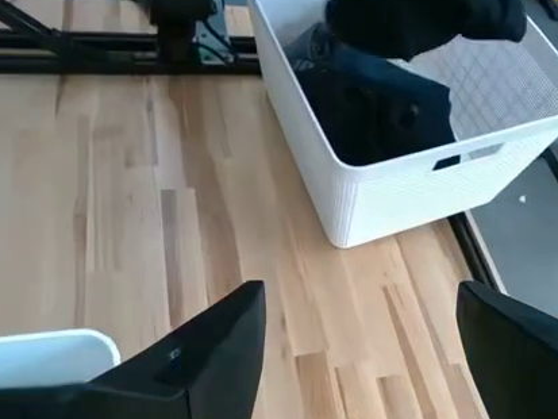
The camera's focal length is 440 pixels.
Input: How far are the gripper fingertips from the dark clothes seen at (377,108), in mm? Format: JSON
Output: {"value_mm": 448}
